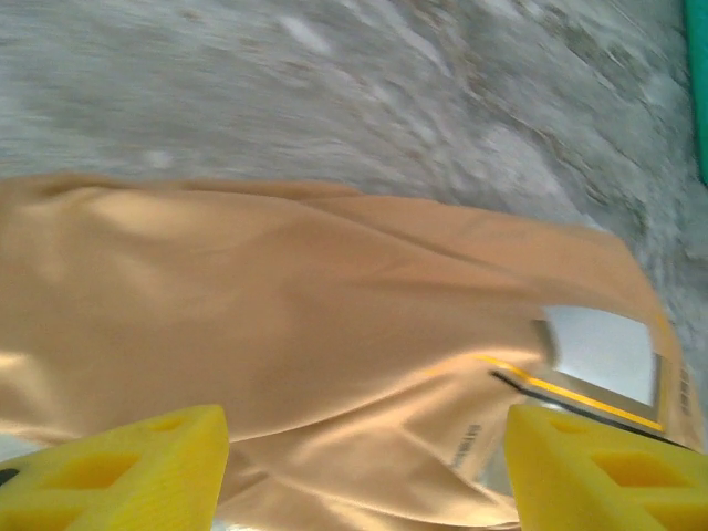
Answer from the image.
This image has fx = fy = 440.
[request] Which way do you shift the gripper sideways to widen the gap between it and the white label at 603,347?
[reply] left
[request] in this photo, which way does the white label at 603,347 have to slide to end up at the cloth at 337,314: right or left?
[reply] left
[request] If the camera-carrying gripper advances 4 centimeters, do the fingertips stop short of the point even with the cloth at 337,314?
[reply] yes
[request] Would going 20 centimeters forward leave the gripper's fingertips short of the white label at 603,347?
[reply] no
